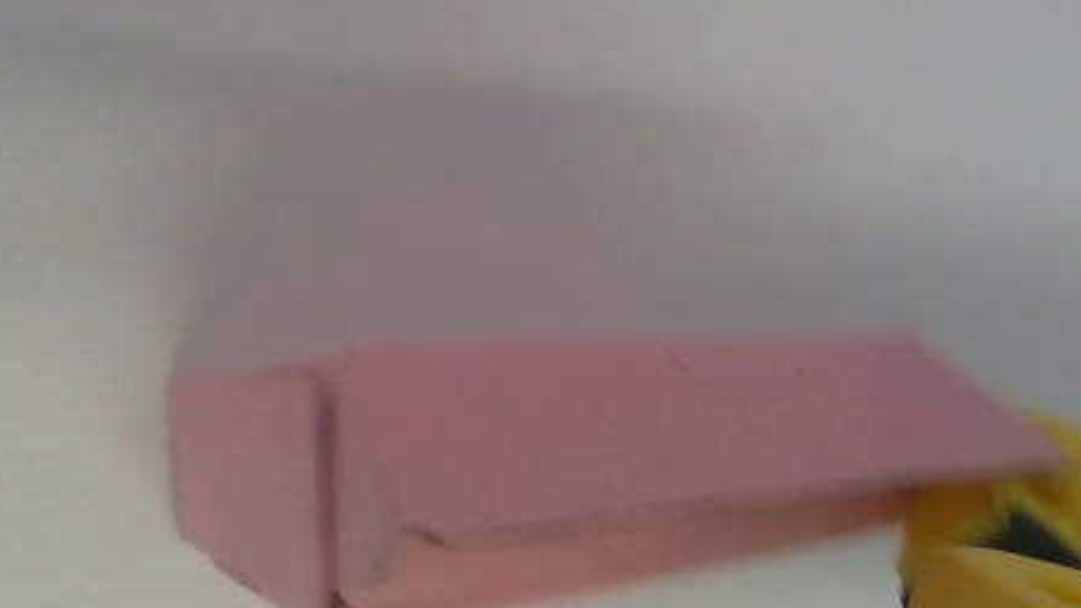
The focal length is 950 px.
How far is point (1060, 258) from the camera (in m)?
0.432
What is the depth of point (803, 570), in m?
0.324
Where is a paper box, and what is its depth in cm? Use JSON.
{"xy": [383, 489], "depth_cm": 13.2}
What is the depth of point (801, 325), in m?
0.343
